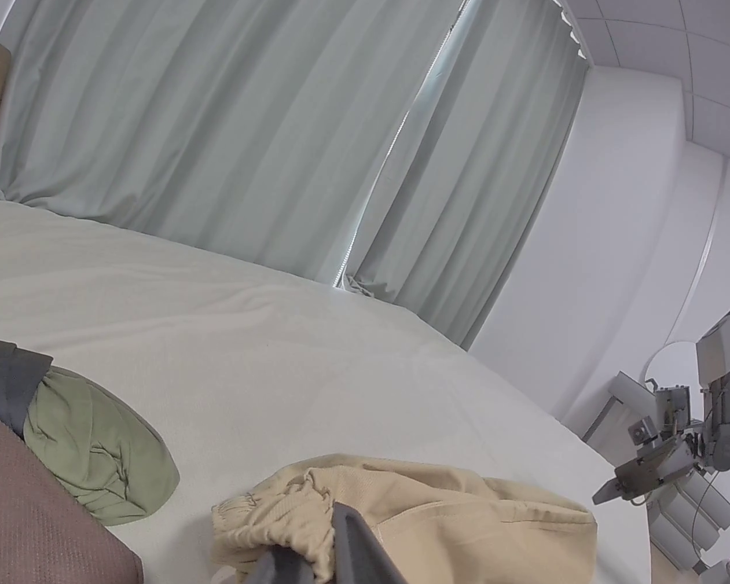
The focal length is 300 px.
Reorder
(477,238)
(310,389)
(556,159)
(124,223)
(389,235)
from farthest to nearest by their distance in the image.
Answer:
(556,159), (477,238), (389,235), (124,223), (310,389)

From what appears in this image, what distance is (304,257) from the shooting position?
4.265ft

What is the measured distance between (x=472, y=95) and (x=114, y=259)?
5.486 feet

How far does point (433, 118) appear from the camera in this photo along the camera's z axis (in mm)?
1375

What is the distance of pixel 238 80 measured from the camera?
88.2cm

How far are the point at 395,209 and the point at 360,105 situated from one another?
49.8cm

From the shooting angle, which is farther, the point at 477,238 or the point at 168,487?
the point at 477,238

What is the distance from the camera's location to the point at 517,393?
42.38 inches

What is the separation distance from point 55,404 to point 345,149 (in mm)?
1263

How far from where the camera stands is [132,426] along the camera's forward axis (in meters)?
0.17

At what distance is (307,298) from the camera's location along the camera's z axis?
0.94m

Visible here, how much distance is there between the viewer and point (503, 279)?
2.21 m

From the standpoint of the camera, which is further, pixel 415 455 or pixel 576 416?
pixel 576 416

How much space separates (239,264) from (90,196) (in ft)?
1.84

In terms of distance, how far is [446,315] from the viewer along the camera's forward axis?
1995 millimetres

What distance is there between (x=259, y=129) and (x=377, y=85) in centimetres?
53.6

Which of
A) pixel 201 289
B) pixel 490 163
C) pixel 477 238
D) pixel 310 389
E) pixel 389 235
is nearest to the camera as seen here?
pixel 310 389

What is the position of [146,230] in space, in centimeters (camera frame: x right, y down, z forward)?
(-74.2, -24.6, 88.1)

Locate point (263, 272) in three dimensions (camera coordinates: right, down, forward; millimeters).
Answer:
(-354, -75, 1030)

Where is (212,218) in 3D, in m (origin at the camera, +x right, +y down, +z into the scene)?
(-0.547, -0.288, 1.017)

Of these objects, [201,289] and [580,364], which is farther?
[580,364]

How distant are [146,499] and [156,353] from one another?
0.22 meters

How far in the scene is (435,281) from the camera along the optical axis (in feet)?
6.08
